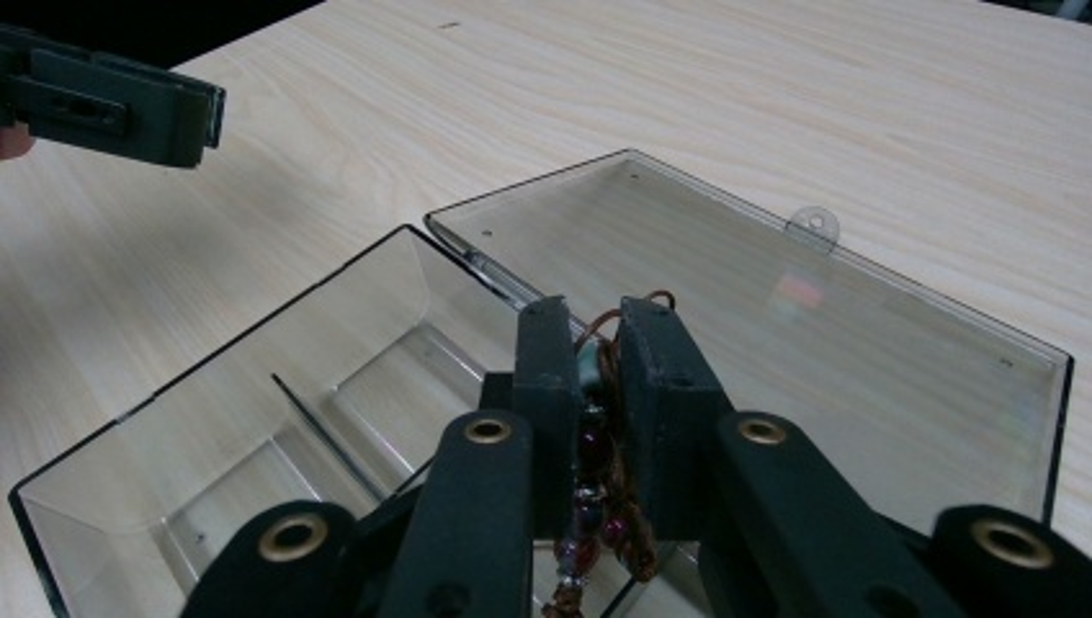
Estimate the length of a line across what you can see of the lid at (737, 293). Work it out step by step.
True span ≈ 21.2 cm
Endpoints: (540, 178), (1051, 478)
Apparent span = √((1051 − 540)² + (478 − 178)²) = 593 px
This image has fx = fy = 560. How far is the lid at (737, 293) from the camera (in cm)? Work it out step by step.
Depth = focal length × true span ÷ apparent span = 560 × 21.2 ÷ 593 = 20.0 cm
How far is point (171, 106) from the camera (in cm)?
16.0
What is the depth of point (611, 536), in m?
0.091
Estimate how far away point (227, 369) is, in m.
0.158
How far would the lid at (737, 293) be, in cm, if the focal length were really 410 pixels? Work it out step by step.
Depth = focal length × true span ÷ apparent span = 410 × 21.2 ÷ 593 = 14.7 cm
